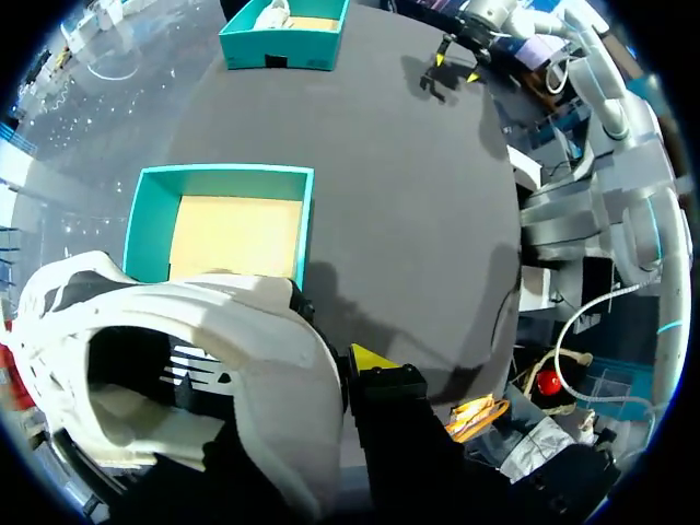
| range to the spot at pixel x=461, y=183 | 51.3cm. |
| the spot at pixel x=388, y=273 z distance from camera | 46.3cm. |
| farther from viewpoint the spot at pixel x=362, y=85 vs the spot at pixel x=235, y=241 | The spot at pixel x=362, y=85. |
